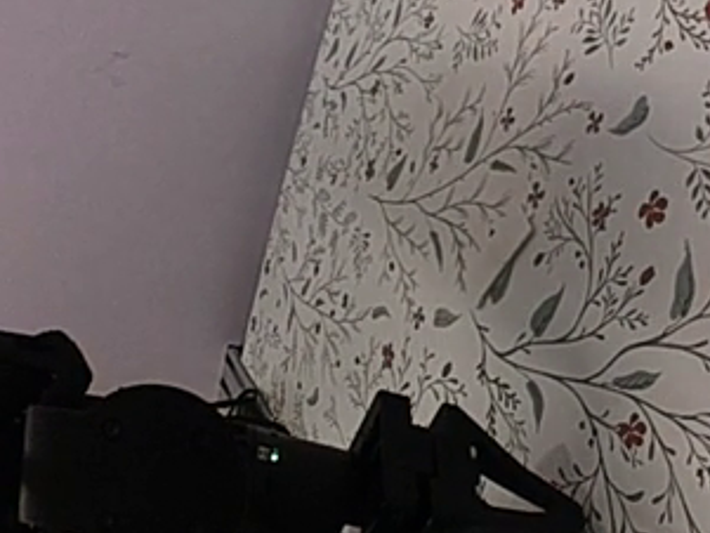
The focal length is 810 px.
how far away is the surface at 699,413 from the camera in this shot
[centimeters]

28.7

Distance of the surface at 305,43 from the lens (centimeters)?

87.6

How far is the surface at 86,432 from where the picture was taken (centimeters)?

22.9

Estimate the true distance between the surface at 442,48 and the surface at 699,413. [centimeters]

35.3

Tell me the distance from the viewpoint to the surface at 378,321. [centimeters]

57.1

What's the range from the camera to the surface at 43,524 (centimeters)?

21.9

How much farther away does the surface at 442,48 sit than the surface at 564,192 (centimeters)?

16.4

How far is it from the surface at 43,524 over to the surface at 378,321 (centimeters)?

37.0

